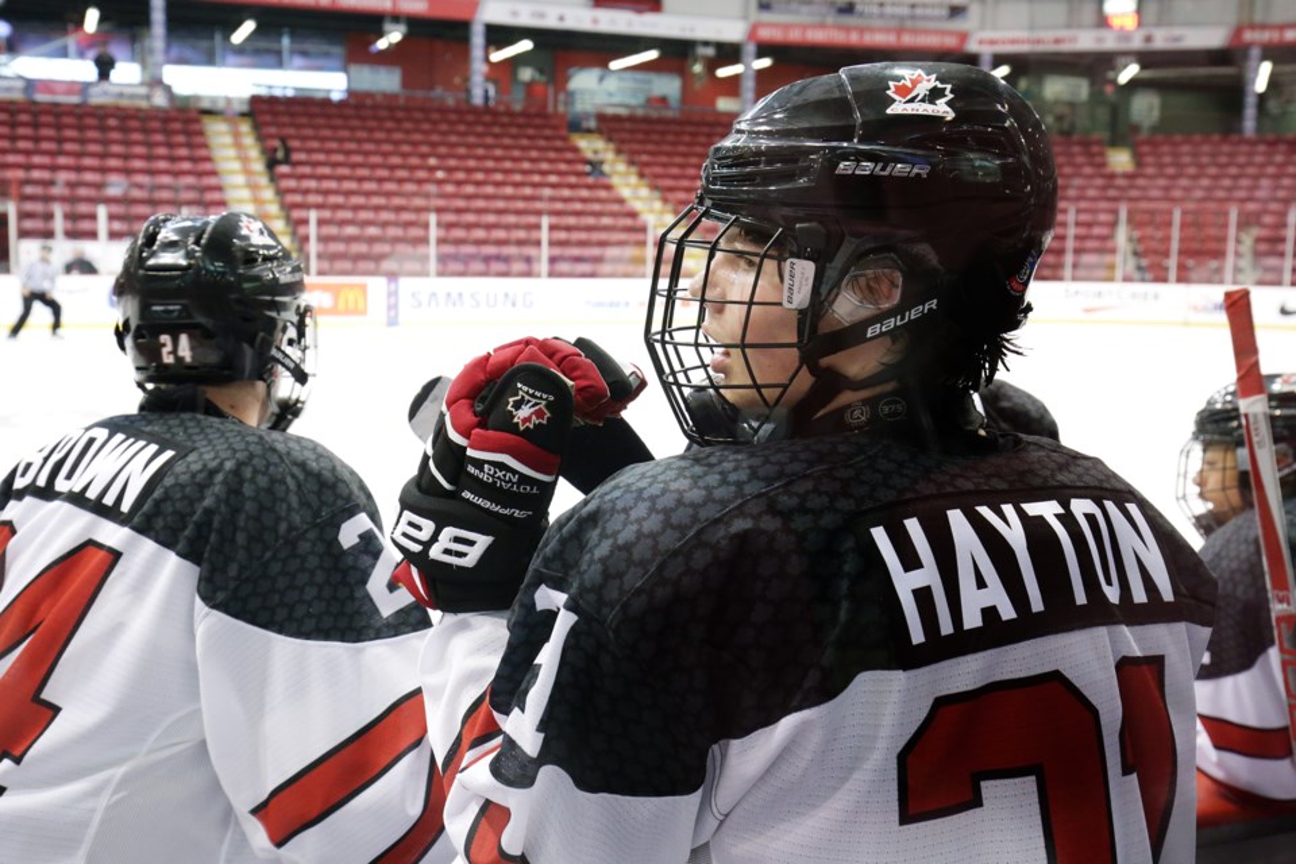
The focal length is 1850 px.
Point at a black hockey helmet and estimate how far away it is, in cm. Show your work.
Position in the image: (864, 212)
Edges: (650, 317), (1050, 147)
Span in the image = √((1050 - 650)² + (317 - 147)²) = 435 px
Physical span ≈ 32.6 cm
Depth = focal length · physical span / span in the image = 1850 · 32.6 / 435 = 138.6 cm
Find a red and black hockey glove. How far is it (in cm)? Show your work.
Position in the image: (492, 471)
Edges: (429, 604), (556, 339)
Span in the image = √((556 - 429)² + (604 - 339)²) = 294 px
Physical span ≈ 22.3 cm
Depth = focal length · physical span / span in the image = 1850 · 22.3 / 294 = 140.3 cm
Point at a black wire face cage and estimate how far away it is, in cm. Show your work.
Position in the image: (697, 344)
Edges: (718, 442), (721, 218)
Span in the image = √((721 - 718)² + (442 - 218)²) = 224 px
Physical span ≈ 17.2 cm
Depth = focal length · physical span / span in the image = 1850 · 17.2 / 224 = 142.1 cm
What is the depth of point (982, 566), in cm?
135.9
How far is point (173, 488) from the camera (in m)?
1.524
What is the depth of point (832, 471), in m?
1.354
